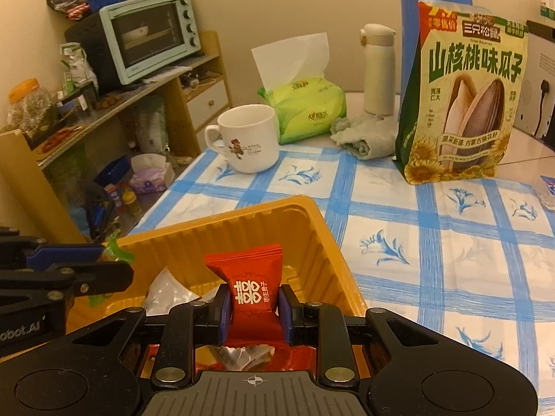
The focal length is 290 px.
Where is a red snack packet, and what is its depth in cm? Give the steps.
Position in the image: (252, 273)
Edge pixels: (242, 251), (258, 344)
Span in pixels = √((258 − 242)² + (344 − 251)²) = 94 px
True span ≈ 4.9 cm
Depth = focal length × true span / span in pixels = 290 × 4.9 / 94 = 15.1 cm
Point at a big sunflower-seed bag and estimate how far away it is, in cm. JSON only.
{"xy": [466, 76], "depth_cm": 24.1}
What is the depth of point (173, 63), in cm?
99.5
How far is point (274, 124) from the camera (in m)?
0.392
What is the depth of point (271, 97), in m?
0.453
